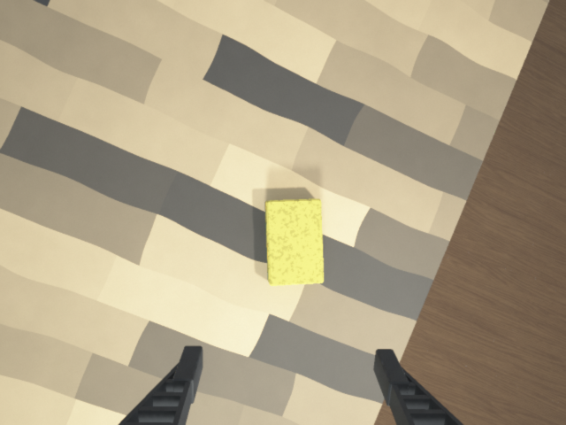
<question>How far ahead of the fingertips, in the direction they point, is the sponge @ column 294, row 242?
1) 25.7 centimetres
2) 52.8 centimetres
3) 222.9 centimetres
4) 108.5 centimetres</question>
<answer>1</answer>
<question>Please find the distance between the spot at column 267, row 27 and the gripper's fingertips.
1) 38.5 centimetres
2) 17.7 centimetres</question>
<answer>1</answer>
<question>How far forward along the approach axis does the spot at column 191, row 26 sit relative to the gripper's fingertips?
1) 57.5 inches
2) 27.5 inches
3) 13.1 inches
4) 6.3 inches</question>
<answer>3</answer>
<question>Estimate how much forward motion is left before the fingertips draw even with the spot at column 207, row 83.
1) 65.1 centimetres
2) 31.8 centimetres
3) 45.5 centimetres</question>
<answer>2</answer>
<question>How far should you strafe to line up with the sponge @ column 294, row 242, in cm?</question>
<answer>right 1.6 centimetres</answer>
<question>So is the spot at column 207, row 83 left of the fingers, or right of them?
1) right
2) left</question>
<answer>2</answer>
